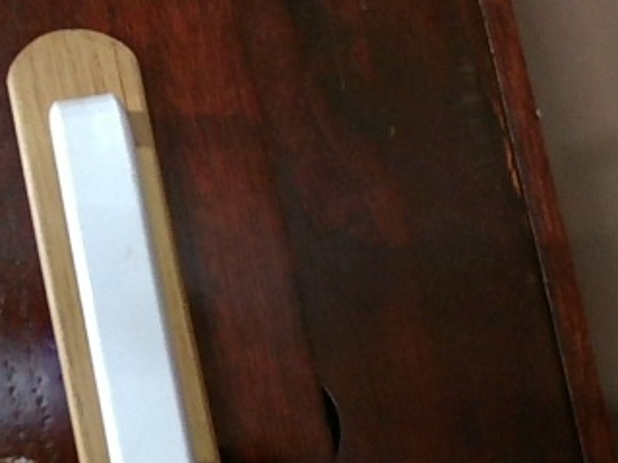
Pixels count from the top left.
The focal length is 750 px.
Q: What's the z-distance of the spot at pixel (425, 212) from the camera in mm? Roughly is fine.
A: 256
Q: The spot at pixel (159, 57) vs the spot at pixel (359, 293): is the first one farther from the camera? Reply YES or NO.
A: NO
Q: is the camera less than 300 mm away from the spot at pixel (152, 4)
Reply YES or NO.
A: YES
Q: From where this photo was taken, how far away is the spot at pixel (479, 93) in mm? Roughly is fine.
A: 263
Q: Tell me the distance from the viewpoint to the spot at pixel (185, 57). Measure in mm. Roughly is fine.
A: 171
